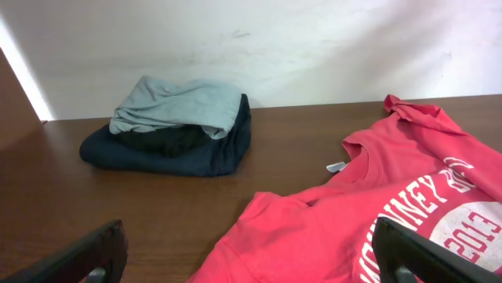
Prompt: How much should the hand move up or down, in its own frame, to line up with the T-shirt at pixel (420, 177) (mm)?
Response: down by 125

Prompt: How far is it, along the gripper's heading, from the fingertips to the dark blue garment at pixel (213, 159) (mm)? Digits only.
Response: 274

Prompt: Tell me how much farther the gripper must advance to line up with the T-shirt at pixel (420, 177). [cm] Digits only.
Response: 22.2

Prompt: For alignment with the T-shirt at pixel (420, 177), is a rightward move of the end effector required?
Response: Yes.

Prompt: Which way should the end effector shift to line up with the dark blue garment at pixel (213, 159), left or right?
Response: left

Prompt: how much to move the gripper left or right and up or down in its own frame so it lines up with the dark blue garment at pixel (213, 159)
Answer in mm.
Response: left by 58, down by 128

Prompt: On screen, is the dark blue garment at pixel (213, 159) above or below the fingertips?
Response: Above.

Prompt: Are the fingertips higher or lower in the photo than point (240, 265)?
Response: Higher.

